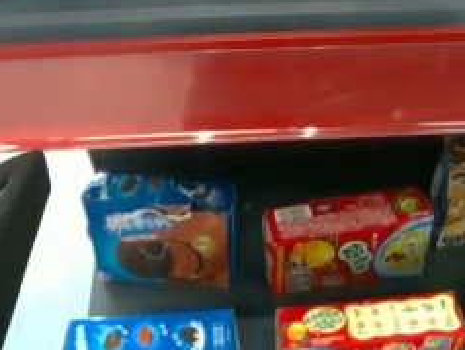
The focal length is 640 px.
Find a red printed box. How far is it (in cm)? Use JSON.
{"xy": [348, 239], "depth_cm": 57.9}
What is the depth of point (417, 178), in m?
0.64
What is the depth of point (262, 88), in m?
0.24
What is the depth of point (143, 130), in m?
0.25
